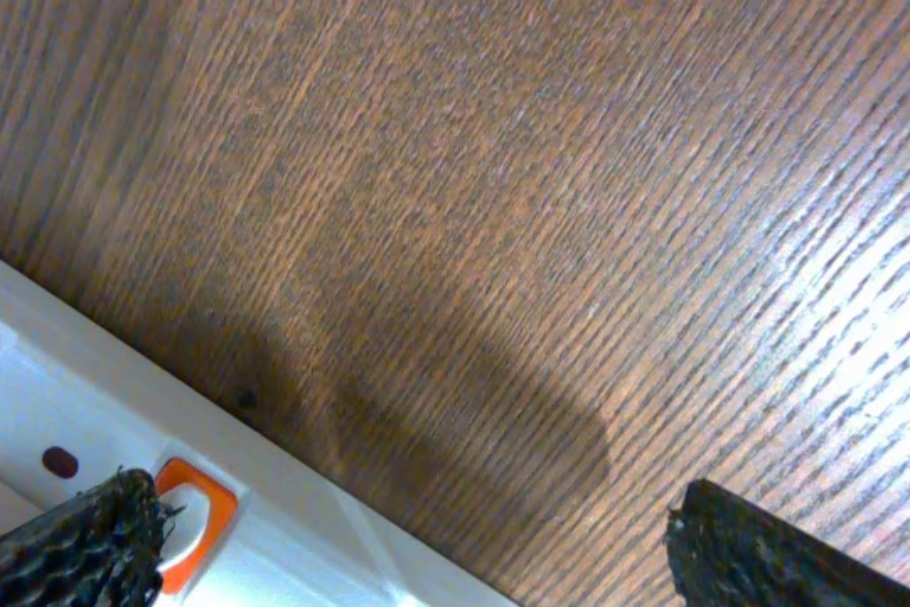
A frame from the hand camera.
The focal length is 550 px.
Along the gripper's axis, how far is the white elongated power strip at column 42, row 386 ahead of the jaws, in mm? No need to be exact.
The along-axis distance from the fingertips to the white elongated power strip at column 42, row 386 works out to 10 millimeters.
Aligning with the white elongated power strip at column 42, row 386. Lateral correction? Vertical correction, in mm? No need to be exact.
The horizontal and vertical correction to target the white elongated power strip at column 42, row 386 is 68 millimeters left and 17 millimeters up.
